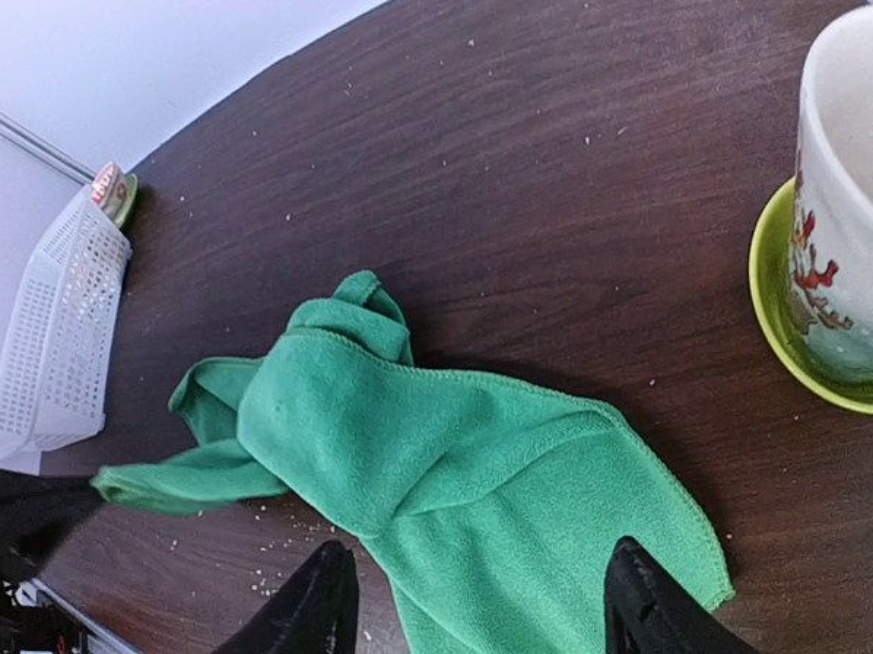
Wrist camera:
the cup seen at column 860, row 234 L-R distance from jaws (m):
right 0.09
distance from fingertips to the green towel seen at column 489, row 489 (m):
0.15
EE-frame vertical error the cup seen at column 860, row 234 (m):
up 0.07
